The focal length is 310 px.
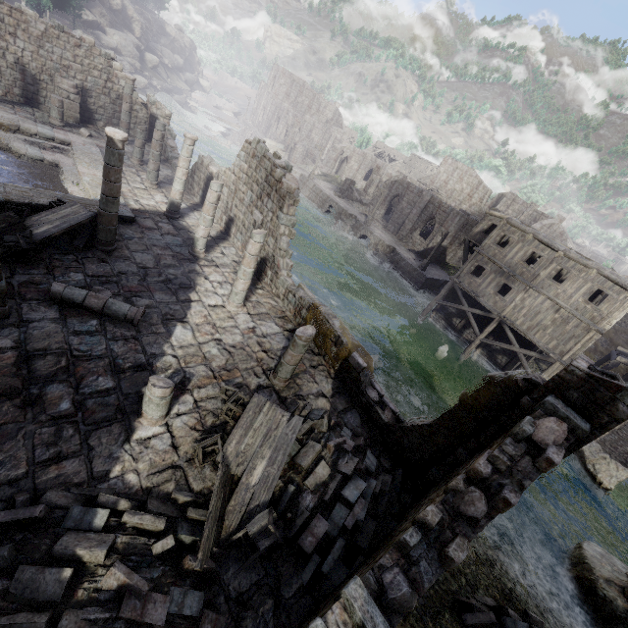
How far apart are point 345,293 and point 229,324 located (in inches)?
638

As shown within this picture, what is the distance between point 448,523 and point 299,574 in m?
3.18

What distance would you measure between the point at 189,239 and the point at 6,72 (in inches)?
633

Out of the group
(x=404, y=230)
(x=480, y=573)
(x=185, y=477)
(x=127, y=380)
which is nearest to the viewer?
(x=185, y=477)

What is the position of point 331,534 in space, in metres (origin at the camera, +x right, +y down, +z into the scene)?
(0.37, 4.78, 6.81)

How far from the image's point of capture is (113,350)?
27.3ft

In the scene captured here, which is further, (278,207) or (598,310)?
(598,310)

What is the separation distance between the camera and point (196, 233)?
13219mm

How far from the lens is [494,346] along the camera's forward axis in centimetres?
2583

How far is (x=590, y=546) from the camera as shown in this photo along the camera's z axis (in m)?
13.1

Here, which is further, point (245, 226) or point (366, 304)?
point (366, 304)

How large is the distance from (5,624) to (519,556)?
15.5 metres

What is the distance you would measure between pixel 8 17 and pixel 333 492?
2785 cm

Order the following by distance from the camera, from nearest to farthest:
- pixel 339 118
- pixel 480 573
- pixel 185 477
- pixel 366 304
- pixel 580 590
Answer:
pixel 185 477
pixel 480 573
pixel 580 590
pixel 366 304
pixel 339 118

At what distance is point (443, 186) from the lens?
58.8 metres

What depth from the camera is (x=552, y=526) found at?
48.4ft

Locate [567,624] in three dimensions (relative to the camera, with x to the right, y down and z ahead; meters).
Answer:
(8.51, 10.42, 10.54)

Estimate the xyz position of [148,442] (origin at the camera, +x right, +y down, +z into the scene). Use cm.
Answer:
(-365, 283, 694)

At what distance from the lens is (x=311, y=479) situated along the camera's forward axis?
735 centimetres

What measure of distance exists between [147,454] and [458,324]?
87.8 ft

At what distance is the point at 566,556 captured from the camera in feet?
42.5

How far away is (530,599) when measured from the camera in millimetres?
10562

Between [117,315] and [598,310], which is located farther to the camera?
[598,310]
